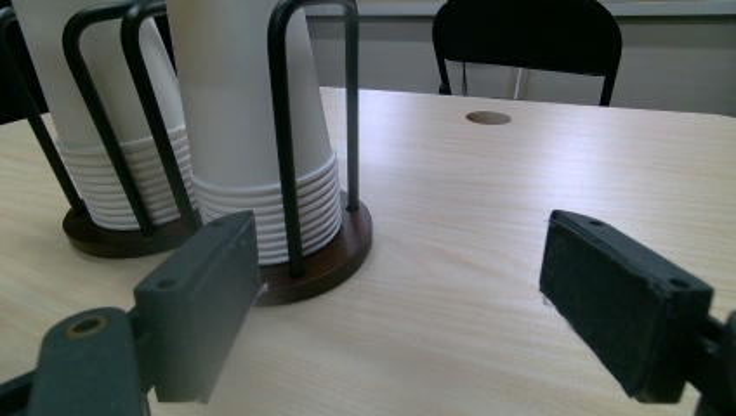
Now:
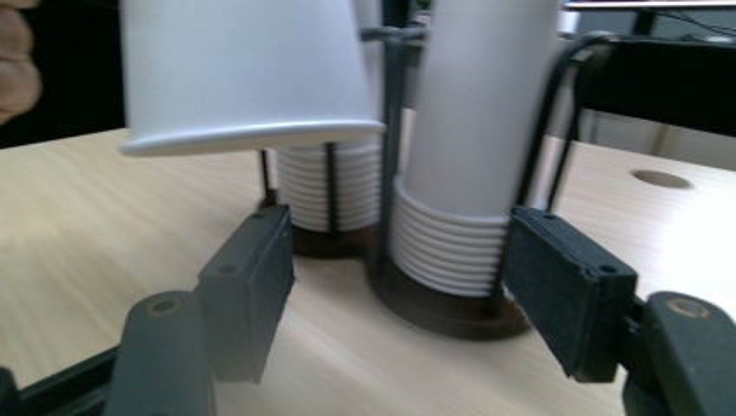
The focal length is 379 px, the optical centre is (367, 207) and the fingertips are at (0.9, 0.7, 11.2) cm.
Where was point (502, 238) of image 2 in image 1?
[282, 202]
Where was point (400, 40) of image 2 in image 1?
[138, 12]
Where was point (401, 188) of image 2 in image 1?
[191, 173]
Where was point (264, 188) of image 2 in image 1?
[69, 197]
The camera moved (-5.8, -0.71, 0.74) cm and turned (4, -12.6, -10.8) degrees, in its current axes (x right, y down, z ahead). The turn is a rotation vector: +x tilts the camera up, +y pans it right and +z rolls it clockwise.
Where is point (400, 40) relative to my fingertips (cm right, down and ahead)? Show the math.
Match in image 1: (138, 12)
Lens distortion: small
Without the rotation = (138, 12) rotated by (-4, 12.6, 10.8) degrees = (277, 32)
Shift in x = 277 - 400 = -123 px
Pixels from centre = 277 - 367 = -90 px
Depth = (focal length * move right - pixels from centre * move ahead) / shift = (379 * (-5.8) - (-90) * 0.74) / (-123) = (-2198.2 - (-66.6)) / (-123) = -2131.6 / (-123) = 17.3 cm
Right of the camera = (x - centre x) * depth / focal length = (400 - 367) * 17.3 / 379 = 1.5 cm
Down from the camera = (y - centre y) * depth / focal length = (40 - 207) * 17.3 / 379 = -7.6 cm
From the fingertips = (right, down, depth) - fingertips = (1.5, -7.6, 17.3) - (0.9, 0.7, 11.2) = (0.6, -8.3, 6.1) cm
Would closing now pinch that exact spot? no
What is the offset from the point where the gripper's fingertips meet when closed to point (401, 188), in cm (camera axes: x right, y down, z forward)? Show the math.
Match in image 1: (191, 173)
Lens distortion: small
Without the rotation = (191, 173) rotated by (-4, 12.6, 10.8) degrees = (291, 179)
Shift in x = 291 - 401 = -110 px
Pixels from centre = 291 - 367 = -76 px
Depth = (focal length * move right - pixels from centre * move ahead) / shift = (379 * (-5.8) - (-76) * 0.74) / (-110) = (-2198.2 - (-56.24)) / (-110) = -2141.96 / (-110) = 19.5 cm
Right of the camera = (x - centre x) * depth / focal length = (401 - 367) * 19.5 / 379 = 1.7 cm
Down from the camera = (y - centre y) * depth / focal length = (188 - 207) * 19.5 / 379 = -1.0 cm
From the fingertips = (right, down, depth) - fingertips = (1.7, -1.0, 19.5) - (0.9, 0.7, 11.2) = (0.8, -1.7, 8.3) cm
Would closing now pinch that exact spot? no
